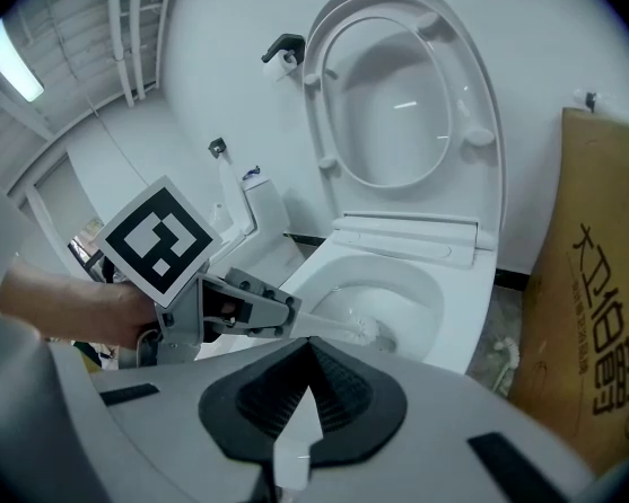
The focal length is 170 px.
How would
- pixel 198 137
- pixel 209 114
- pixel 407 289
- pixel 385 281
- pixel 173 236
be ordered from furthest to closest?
pixel 198 137 > pixel 209 114 > pixel 385 281 > pixel 407 289 > pixel 173 236

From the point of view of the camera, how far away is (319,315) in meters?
0.40

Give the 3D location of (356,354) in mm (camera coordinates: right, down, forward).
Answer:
(23, 56, 83)

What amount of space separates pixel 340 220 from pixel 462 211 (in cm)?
28.1

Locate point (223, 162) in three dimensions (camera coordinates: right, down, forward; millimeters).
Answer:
(-526, -516, 849)

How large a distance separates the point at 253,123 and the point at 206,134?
0.95 metres

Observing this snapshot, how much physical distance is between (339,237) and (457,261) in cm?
26.4

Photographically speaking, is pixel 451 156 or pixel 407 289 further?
pixel 407 289

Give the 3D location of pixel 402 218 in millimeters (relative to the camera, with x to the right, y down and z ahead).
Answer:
(186, -71, 335)

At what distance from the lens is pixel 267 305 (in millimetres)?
167

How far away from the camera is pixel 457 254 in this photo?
238 millimetres

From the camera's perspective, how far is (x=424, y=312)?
31.6 cm

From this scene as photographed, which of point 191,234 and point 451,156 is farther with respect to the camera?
point 451,156

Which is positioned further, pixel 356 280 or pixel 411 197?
pixel 356 280

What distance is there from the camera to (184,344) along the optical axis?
0.10 m

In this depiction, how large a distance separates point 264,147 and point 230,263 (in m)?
0.76

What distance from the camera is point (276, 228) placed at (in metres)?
0.98

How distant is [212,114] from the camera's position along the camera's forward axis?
1.08 m

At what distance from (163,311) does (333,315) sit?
0.39 meters

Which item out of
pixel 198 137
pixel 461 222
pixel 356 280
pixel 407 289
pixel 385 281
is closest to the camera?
pixel 461 222

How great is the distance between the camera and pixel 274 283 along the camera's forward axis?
3.586 ft

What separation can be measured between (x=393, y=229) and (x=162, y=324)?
38.0cm

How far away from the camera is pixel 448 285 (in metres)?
0.22
